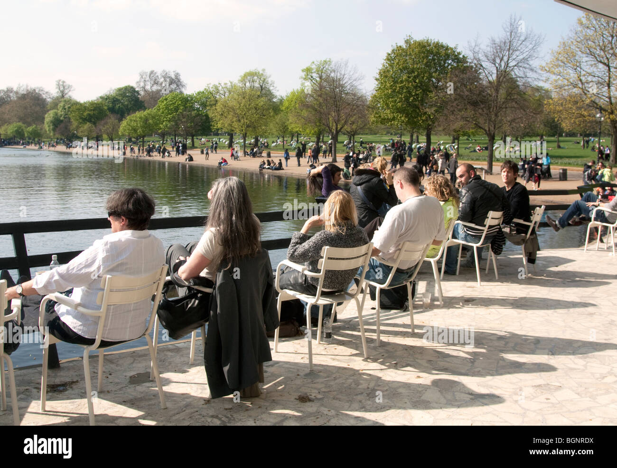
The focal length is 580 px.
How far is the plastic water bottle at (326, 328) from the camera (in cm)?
543.0
